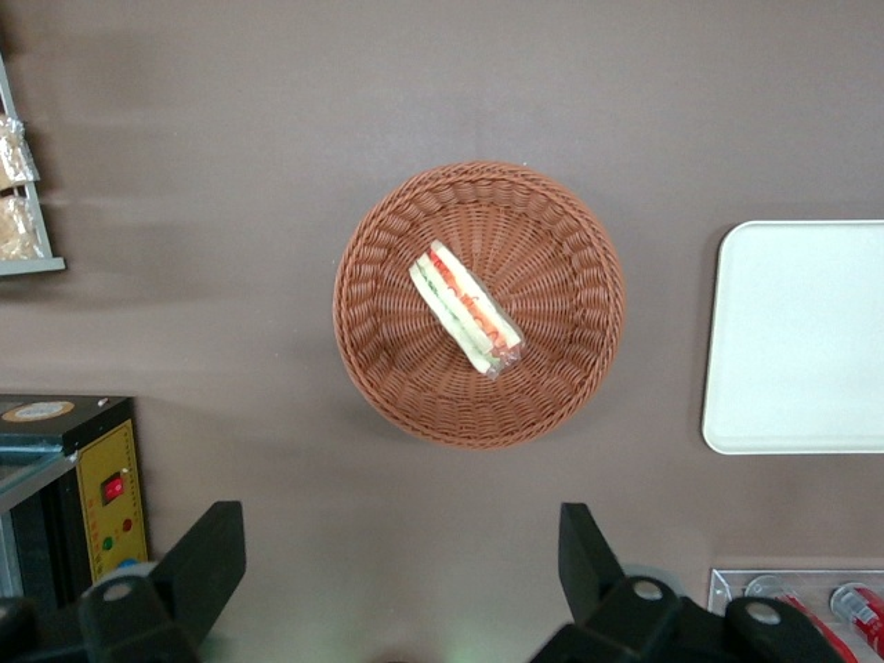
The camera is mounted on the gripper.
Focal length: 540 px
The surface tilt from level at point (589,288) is 59 degrees.
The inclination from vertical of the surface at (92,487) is 1 degree.
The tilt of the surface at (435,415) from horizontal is 56 degrees.
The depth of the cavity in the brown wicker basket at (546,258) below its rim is 0.04 m.
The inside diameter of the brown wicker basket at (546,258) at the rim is 0.27 m.
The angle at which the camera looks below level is 78 degrees.
